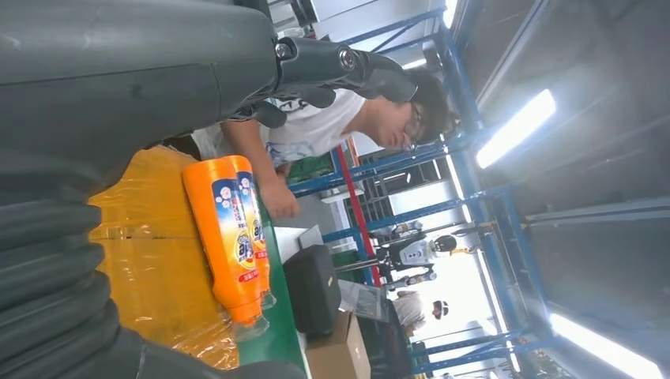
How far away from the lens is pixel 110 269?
0.368 metres

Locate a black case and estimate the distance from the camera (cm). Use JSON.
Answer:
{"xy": [313, 288], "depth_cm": 93.7}

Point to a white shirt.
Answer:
[332,118]
